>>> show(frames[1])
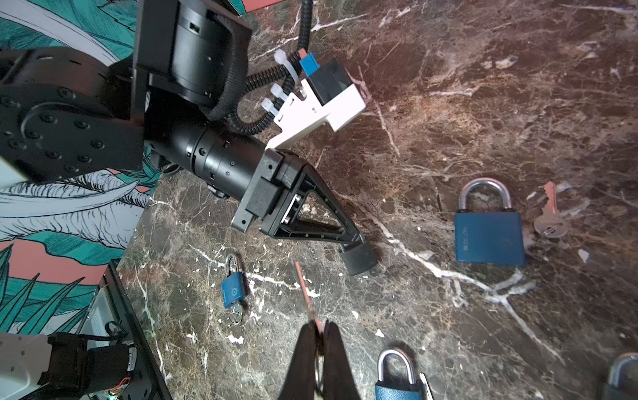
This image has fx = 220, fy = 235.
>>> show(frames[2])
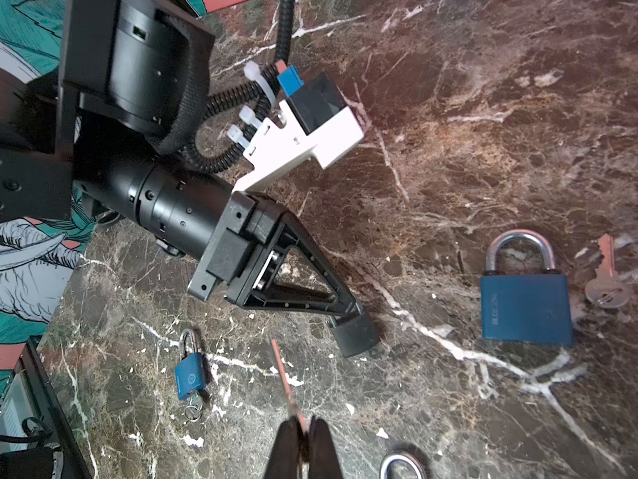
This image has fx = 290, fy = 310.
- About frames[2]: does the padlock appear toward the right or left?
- Right
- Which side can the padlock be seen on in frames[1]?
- Right
